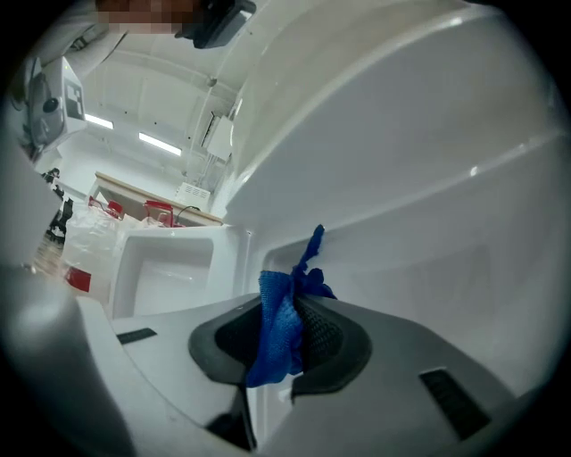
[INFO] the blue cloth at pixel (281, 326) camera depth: 82 mm
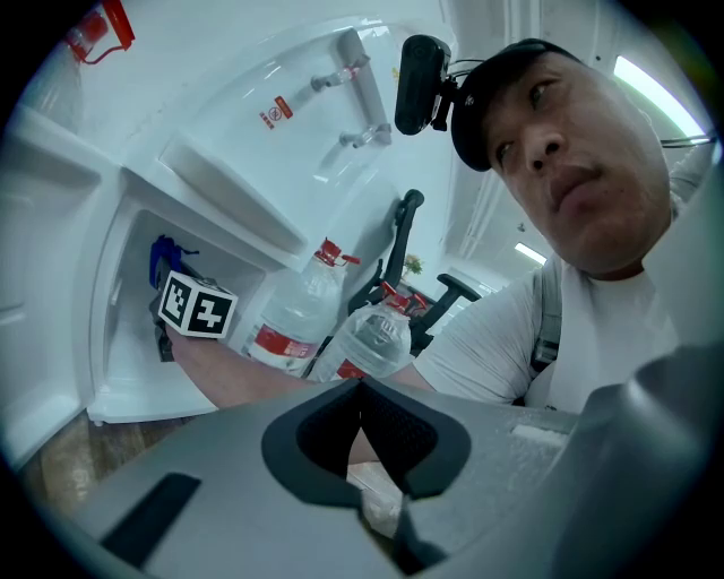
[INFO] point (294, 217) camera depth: 256 mm
